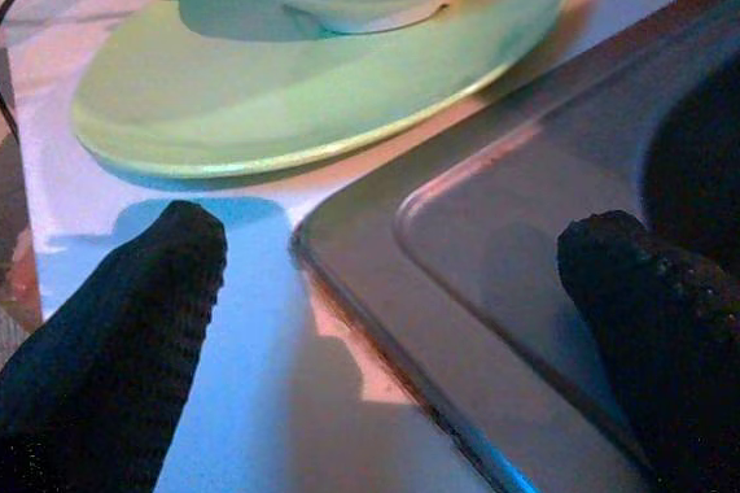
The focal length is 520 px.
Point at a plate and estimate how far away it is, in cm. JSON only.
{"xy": [218, 81], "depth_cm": 22.4}
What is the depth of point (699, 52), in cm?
17.1
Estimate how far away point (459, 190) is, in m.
0.142
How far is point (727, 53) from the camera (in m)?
0.172
